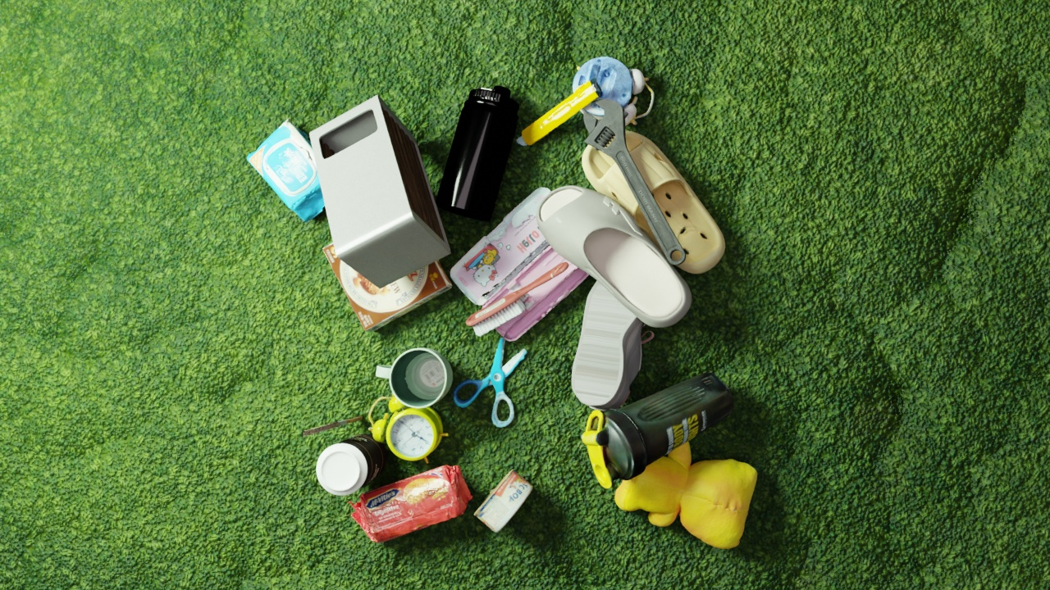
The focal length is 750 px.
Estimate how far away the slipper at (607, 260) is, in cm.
104.7
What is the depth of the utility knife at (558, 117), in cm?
111.5
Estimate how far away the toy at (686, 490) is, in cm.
106.9
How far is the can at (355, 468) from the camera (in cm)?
108.4
